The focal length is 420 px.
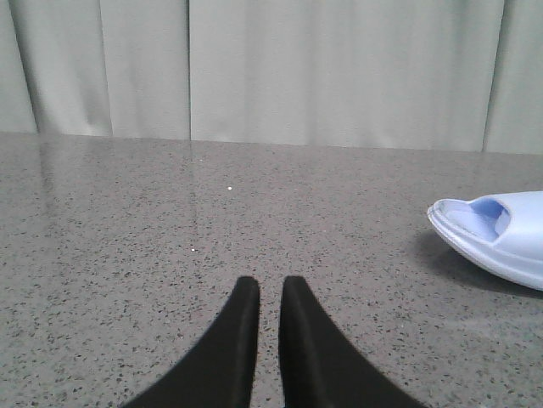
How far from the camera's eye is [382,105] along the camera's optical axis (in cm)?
61.0

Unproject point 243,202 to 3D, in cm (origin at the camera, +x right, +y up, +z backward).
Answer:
(-2.8, -1.6, -42.3)

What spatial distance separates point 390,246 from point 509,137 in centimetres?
38.3

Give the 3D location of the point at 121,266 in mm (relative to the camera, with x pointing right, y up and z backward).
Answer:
(-110, -58, -308)

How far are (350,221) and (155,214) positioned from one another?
0.182 metres

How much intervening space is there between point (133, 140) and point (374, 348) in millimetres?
496

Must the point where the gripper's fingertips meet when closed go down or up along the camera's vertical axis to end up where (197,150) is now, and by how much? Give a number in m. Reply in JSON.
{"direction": "up", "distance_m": 0.084}

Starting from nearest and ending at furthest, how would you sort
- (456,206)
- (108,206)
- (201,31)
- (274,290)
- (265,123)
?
(274,290) < (456,206) < (108,206) < (201,31) < (265,123)

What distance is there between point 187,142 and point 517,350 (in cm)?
49.5

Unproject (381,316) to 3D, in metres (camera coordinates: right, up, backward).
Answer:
(0.069, -0.081, -0.264)

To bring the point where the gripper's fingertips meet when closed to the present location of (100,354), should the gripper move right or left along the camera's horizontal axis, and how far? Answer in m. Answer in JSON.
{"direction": "left", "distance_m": 0.092}

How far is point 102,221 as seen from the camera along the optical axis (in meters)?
0.375

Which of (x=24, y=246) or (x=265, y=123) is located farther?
(x=265, y=123)

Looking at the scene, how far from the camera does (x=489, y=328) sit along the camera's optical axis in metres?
0.257

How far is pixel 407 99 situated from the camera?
0.604 meters

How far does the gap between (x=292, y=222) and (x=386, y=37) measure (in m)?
0.335

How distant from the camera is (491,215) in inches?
12.69

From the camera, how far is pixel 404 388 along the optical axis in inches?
8.35

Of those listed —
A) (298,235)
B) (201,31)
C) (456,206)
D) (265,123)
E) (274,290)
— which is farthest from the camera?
(265,123)

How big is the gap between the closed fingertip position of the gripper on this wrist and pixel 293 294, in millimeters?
19

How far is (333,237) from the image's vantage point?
1.179ft

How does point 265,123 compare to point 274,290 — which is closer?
point 274,290

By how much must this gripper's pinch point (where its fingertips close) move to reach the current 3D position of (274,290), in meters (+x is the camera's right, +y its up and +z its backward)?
(0.002, -0.037, -0.169)

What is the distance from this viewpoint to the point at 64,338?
23.8cm

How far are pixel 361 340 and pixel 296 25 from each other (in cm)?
45.6

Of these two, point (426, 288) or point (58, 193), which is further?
point (58, 193)

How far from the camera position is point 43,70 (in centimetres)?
60.0
